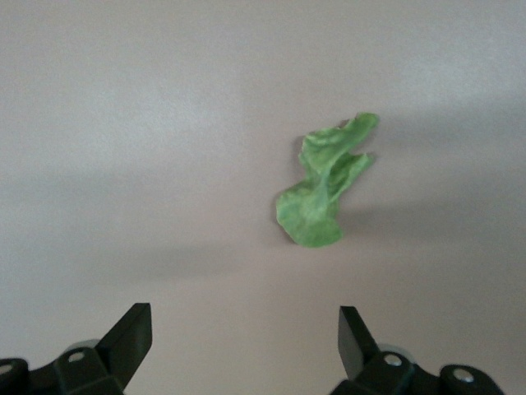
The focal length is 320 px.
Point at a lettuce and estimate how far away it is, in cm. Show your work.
Position in the image: (325, 182)
Edge pixels: (298, 244), (348, 120)
Size in pixels = √((348 − 298)² + (244 − 120)²) = 134 px
Actual size ≈ 12.2 cm
Depth = focal length × actual size / size in pixels = 320 × 12.2 / 134 = 29.1 cm
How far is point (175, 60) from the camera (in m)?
0.287
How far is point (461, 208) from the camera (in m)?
0.296
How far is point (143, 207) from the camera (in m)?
0.323
